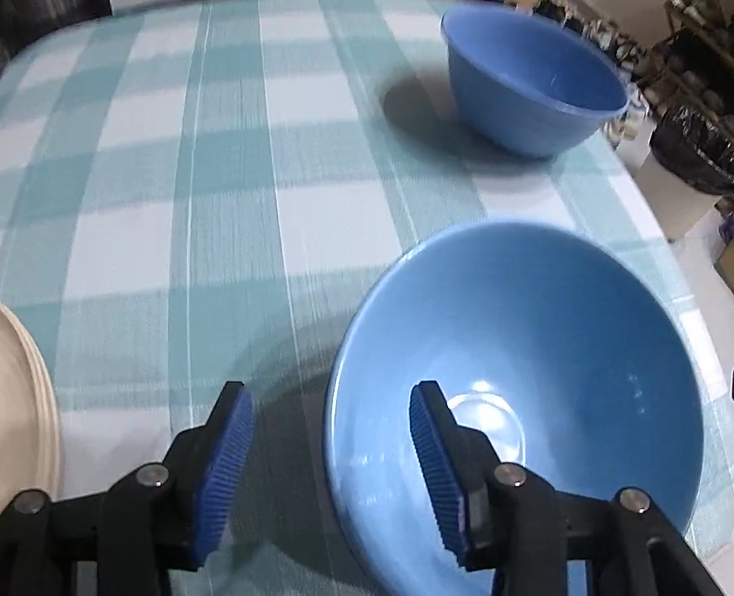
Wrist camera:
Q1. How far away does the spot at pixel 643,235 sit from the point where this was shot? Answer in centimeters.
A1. About 32 centimeters from the camera.

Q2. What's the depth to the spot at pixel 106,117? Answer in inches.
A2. Close to 12 inches.

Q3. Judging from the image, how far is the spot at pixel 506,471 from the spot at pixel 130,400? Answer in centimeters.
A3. Straight line: 20 centimeters.

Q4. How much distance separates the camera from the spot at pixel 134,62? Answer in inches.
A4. The spot at pixel 134,62 sits about 14 inches away.

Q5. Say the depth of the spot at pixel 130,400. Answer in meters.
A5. Around 0.21 meters.

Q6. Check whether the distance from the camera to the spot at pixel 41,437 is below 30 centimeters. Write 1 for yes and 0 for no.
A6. 1

